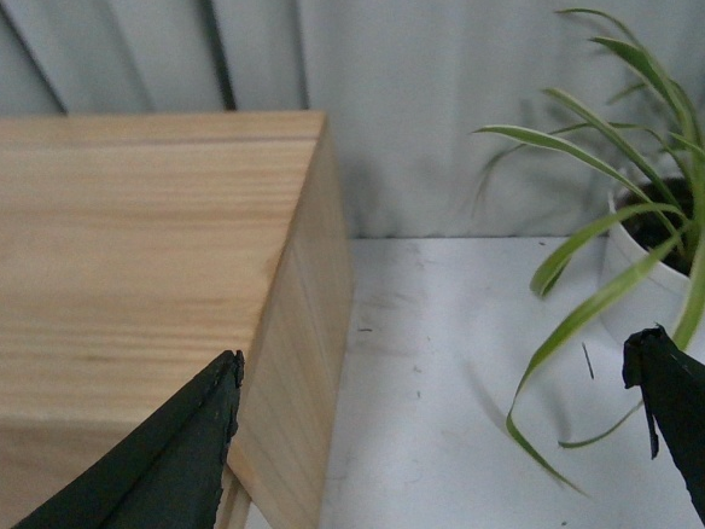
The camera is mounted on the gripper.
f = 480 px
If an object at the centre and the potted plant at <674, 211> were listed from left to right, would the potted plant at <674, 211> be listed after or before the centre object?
after
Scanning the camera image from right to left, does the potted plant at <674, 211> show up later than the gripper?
no
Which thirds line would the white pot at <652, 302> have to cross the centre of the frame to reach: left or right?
left
